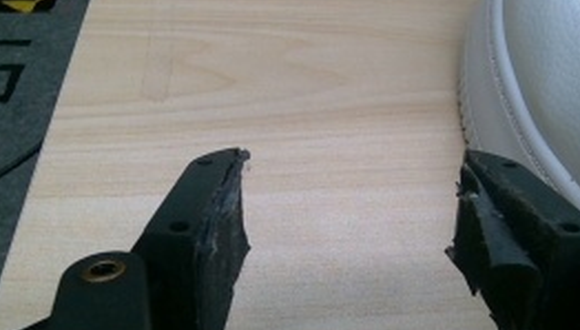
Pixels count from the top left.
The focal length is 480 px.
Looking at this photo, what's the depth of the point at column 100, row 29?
0.192 m

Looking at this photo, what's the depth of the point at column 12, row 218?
0.845 m

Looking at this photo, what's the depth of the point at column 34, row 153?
0.934 m

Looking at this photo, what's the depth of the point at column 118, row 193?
0.144 m

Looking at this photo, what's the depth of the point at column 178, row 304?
0.073 m

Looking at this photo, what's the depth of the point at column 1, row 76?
1.059 m

